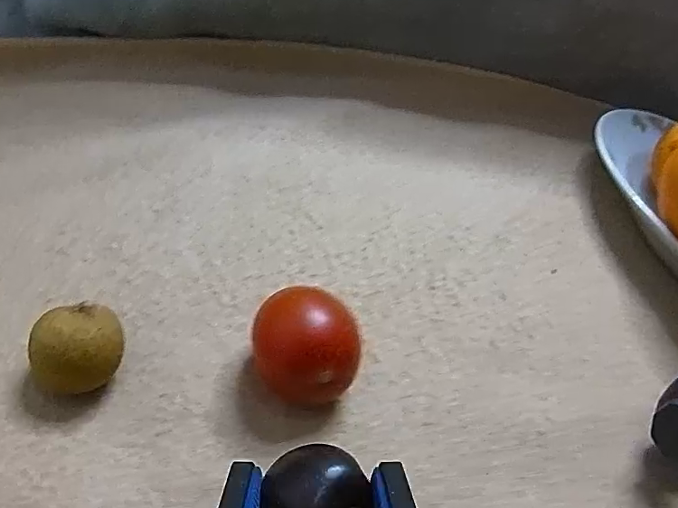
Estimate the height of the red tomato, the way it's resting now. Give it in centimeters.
2.2 centimetres
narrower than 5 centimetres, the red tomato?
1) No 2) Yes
2
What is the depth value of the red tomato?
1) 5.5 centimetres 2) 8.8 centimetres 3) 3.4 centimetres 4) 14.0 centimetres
4
